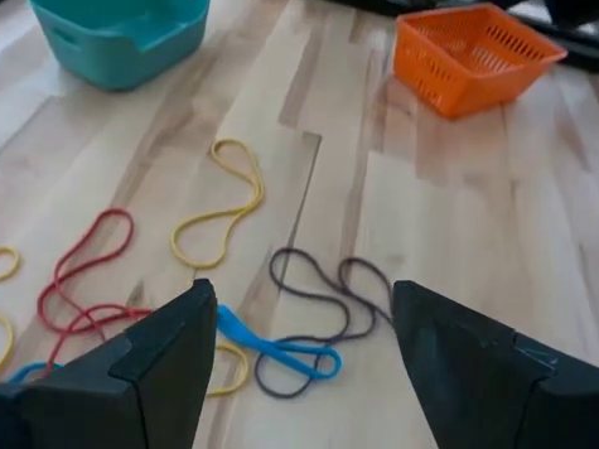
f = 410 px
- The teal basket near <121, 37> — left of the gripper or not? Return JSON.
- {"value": true}
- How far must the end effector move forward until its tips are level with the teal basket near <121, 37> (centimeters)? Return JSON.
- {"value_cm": 25.2}
